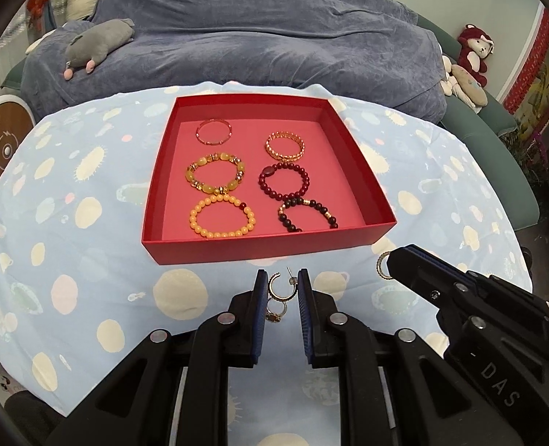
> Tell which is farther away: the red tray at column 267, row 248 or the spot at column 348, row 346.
red tray at column 267, row 248
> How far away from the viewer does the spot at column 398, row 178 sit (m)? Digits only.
0.320
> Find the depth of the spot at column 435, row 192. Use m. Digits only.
0.319
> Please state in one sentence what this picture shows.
The picture shows black robotic grippers over a table with a light blue patterned cloth, on which a red tray holds several bracelets.
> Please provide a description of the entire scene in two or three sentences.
A table covered with a light blue cloth bearing pale oval spots holds a red tray containing beaded bracelets and thin bangles, with a few small ring-like pieces of jewellery outside it. Black gripper jaws extend from the bottom of the view, and another black mechanical arm enters from the right. Behind the table is a sofa draped with a grey cover, with plush toys resting on it.
